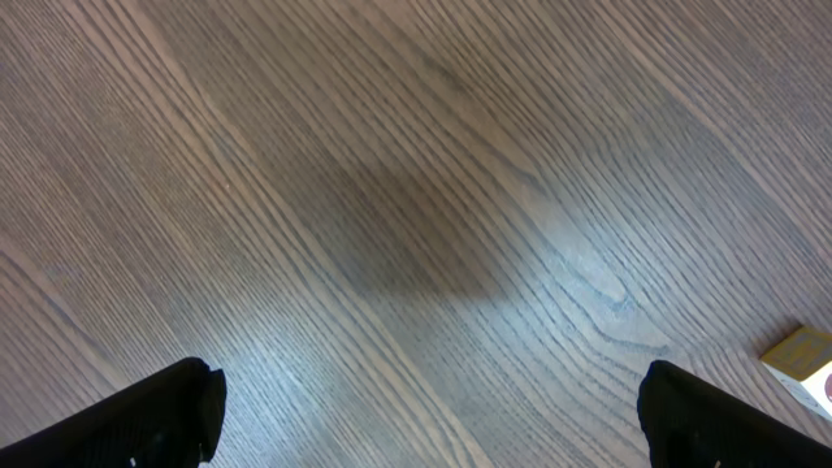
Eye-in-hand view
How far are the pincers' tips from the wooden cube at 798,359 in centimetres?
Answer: 22.6 centimeters
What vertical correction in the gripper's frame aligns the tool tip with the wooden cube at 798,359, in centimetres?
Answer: down: 7.7 centimeters
